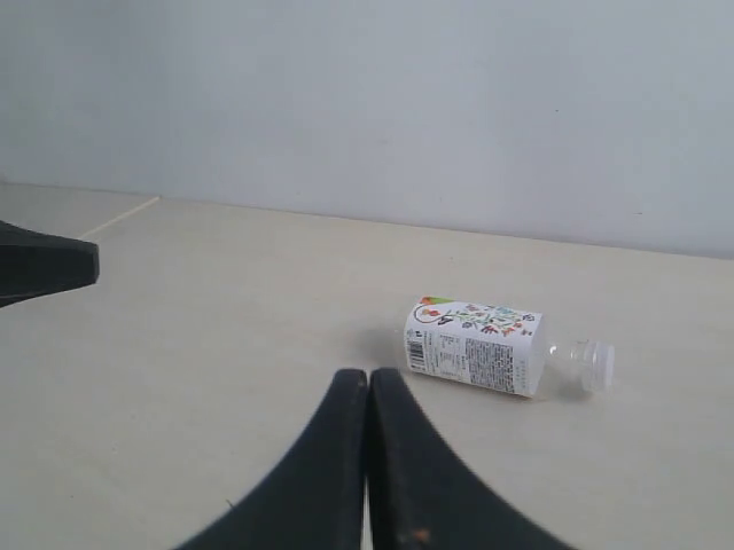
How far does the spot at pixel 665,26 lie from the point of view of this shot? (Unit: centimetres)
It's roughly 55.2 cm from the lens.
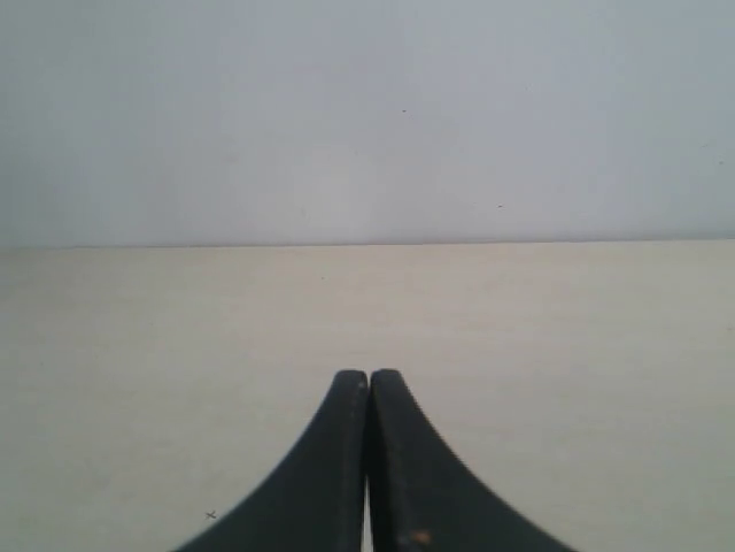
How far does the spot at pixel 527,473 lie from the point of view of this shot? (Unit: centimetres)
It's roughly 39.8 cm from the lens.
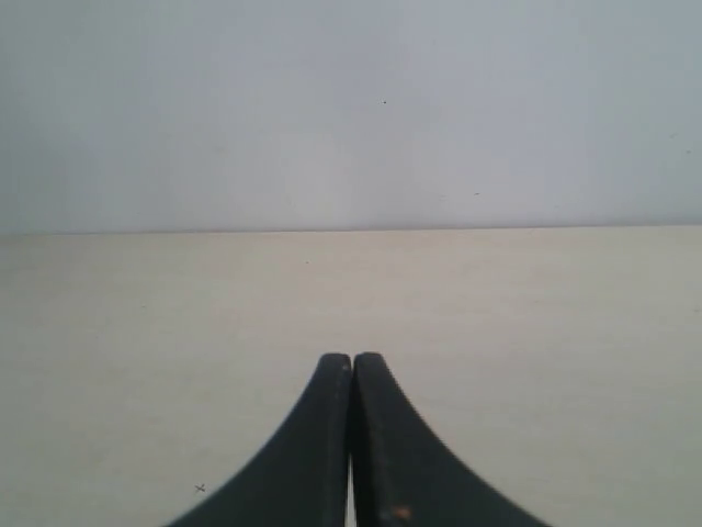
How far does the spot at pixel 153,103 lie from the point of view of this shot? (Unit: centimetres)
It's roughly 68.8 cm from the lens.
